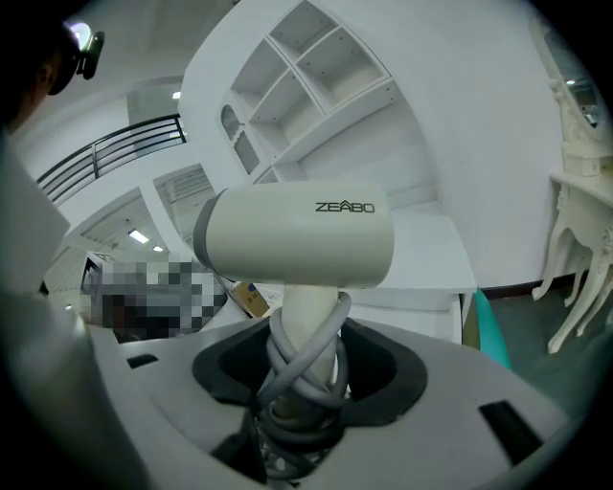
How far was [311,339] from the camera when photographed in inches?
3.03

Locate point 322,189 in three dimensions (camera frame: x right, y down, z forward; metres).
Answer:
(0.009, -0.036, 0.089)

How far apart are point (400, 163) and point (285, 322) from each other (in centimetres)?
82.6

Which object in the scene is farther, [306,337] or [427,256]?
[427,256]

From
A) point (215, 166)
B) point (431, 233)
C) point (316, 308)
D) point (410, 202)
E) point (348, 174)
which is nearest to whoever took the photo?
point (316, 308)

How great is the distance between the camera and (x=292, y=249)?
0.269 feet

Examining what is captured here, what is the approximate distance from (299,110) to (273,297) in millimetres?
1130

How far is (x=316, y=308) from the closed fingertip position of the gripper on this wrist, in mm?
28

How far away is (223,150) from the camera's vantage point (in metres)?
1.337

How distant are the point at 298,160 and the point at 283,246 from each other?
0.995m

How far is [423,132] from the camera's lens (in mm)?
342

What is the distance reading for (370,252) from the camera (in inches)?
3.08

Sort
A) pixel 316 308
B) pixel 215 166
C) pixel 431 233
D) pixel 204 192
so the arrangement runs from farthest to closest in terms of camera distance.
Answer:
1. pixel 204 192
2. pixel 215 166
3. pixel 431 233
4. pixel 316 308

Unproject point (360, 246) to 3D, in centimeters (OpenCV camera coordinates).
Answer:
(3.0, 0.1, 7.8)

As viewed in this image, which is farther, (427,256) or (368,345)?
(427,256)

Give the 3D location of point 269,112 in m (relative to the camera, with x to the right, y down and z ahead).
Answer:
(-0.226, -0.792, 0.666)

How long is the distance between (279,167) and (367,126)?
1.733 feet

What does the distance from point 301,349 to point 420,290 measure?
31.0cm

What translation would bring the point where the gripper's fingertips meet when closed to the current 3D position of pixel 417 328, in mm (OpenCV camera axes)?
(283, 159, 177)

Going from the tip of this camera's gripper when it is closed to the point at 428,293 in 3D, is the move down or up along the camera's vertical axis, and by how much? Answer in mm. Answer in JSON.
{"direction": "down", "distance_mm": 52}

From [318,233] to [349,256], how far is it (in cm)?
2.2

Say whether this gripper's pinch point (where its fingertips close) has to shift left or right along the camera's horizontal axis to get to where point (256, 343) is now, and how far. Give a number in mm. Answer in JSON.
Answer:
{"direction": "left", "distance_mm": 24}

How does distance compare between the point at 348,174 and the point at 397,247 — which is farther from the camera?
the point at 348,174

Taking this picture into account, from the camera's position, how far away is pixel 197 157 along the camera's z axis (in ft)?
5.847

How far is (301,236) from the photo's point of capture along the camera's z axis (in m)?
0.081

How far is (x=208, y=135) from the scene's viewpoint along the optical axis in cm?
135.3

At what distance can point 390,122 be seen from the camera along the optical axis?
50.4cm
